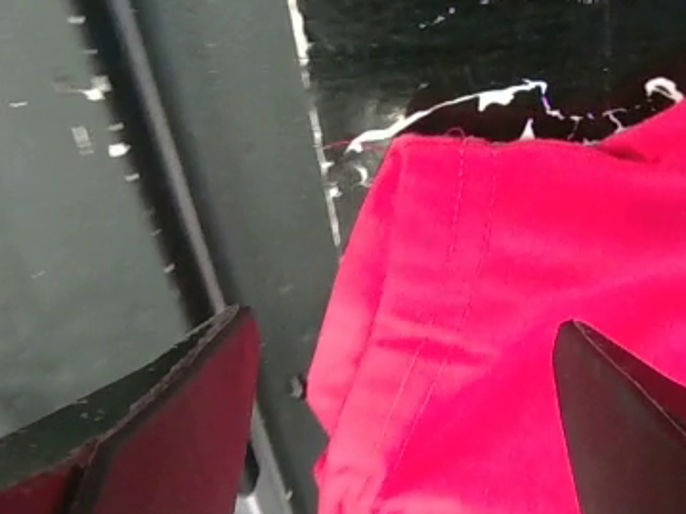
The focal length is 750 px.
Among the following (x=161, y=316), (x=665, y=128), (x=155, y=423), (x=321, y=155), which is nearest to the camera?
(x=155, y=423)

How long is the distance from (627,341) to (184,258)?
0.361 feet

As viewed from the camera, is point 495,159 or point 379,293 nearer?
point 495,159

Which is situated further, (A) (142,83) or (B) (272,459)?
(B) (272,459)

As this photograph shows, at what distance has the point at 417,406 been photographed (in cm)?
18.6

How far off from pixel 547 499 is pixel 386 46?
0.388ft

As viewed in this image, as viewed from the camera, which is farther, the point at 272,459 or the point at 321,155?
the point at 272,459

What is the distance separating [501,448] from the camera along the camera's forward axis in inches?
7.40

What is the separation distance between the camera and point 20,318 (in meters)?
0.207

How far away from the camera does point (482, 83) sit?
0.149m

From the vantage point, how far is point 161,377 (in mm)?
111

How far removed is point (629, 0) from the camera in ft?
0.439

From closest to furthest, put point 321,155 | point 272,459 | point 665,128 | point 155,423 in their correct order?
1. point 155,423
2. point 665,128
3. point 321,155
4. point 272,459

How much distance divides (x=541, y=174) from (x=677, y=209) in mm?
30

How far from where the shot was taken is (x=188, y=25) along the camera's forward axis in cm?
15.5

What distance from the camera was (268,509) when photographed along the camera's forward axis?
0.256 m

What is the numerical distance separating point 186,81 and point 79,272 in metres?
0.062

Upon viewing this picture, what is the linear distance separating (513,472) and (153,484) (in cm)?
11.8

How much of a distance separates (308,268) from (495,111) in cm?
6.4

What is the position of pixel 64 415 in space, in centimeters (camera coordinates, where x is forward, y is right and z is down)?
(9.8, -3.5, 2.0)

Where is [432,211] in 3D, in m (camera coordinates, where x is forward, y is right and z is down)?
(0.157, 0.019, -0.010)

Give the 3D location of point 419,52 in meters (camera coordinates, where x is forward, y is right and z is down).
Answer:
(0.147, 0.015, -0.041)

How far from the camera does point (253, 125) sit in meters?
0.168
